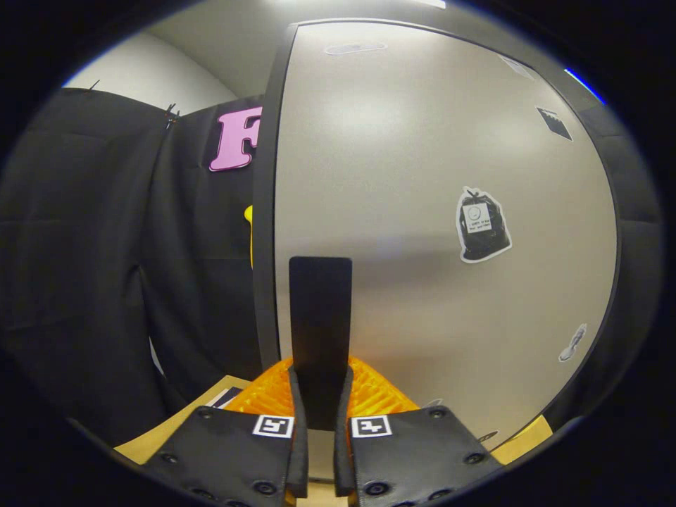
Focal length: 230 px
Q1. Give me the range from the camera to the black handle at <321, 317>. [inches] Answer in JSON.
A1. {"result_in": 4.3}

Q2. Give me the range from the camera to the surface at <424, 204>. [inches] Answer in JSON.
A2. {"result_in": 5.3}

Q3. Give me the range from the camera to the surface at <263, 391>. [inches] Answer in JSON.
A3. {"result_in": 3.4}

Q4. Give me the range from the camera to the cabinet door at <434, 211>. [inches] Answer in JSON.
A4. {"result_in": 5.2}

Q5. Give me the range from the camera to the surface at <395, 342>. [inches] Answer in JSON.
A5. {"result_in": 5.5}

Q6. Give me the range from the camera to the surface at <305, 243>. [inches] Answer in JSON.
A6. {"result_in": 5.7}

